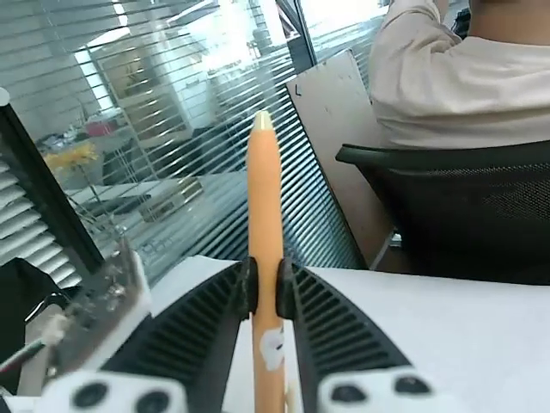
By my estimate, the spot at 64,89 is 29 inches from the camera.
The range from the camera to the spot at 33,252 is 26 inches.
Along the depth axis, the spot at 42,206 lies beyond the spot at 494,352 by 10 inches.
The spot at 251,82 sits 44 inches from the camera.
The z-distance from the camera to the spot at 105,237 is 31 inches.
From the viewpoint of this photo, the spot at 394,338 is 19 inches away.
